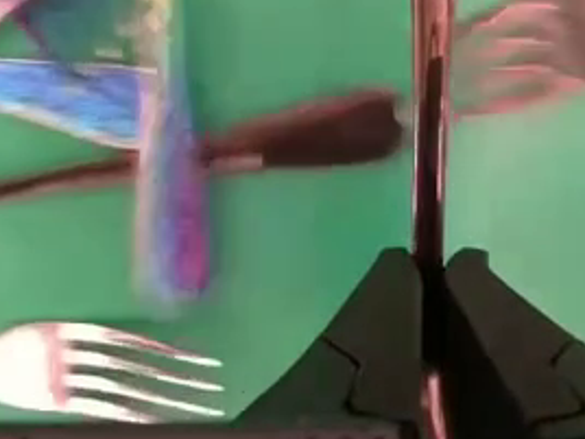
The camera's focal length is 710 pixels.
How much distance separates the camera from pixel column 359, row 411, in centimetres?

Roughly 6.2 centimetres.

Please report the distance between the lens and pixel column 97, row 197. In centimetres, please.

Looks like 18.5 centimetres.

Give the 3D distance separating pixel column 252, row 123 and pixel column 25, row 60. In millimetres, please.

Roughly 59 millimetres in a straight line.

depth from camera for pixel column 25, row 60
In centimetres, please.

Depth: 18.0 centimetres.

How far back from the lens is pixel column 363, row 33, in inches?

6.7 inches from the camera.

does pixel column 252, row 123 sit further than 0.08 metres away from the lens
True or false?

True.

